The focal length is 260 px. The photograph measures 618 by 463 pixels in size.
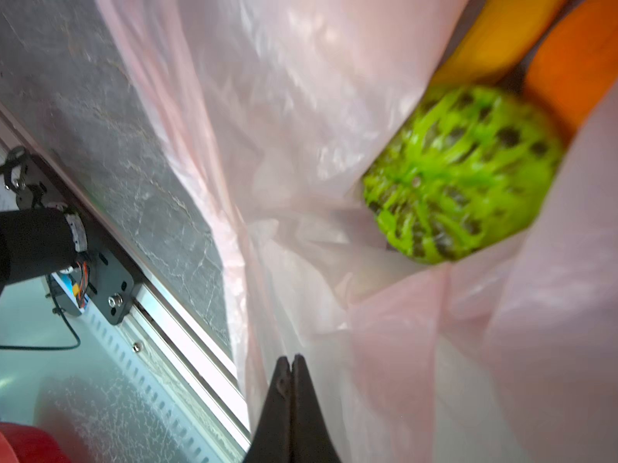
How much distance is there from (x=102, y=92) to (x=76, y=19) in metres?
0.07

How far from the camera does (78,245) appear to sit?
239 millimetres

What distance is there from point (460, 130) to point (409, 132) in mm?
18

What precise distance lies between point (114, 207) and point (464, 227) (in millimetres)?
281

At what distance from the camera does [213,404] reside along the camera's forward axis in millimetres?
231

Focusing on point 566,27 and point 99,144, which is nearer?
point 566,27

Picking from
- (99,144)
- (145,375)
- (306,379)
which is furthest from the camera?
(145,375)

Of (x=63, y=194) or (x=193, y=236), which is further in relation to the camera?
(x=63, y=194)

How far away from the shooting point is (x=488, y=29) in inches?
4.31

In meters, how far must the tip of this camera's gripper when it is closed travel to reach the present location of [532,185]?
0.11

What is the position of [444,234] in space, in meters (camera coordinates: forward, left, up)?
(0.109, -0.053, -0.001)

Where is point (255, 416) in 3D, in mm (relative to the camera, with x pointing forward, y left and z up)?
(213, 45, -141)

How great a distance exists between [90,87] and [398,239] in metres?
0.29

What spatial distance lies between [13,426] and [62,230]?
0.986ft

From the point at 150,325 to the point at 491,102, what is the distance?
0.973 ft

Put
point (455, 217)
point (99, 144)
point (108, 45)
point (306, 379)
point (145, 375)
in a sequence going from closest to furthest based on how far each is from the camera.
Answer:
1. point (306, 379)
2. point (455, 217)
3. point (108, 45)
4. point (99, 144)
5. point (145, 375)

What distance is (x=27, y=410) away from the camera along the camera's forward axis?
362 millimetres

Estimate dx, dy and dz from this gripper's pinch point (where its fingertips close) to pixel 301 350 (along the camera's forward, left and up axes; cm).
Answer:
(9.4, -0.4, -3.2)

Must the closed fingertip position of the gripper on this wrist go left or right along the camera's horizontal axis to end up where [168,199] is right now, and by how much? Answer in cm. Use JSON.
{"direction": "left", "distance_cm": 11.1}

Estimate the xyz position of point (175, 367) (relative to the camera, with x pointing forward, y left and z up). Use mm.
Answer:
(242, 129, -122)

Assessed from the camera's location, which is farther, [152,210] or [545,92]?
[152,210]

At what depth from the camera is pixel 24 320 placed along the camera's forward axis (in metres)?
0.33

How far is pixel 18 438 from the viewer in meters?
0.30

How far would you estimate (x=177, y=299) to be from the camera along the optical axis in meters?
0.23

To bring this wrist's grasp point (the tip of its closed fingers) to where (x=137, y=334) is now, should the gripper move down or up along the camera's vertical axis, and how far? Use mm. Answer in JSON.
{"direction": "down", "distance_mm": 50}

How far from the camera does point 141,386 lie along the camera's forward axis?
0.26 meters

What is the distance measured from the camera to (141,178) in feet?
0.72
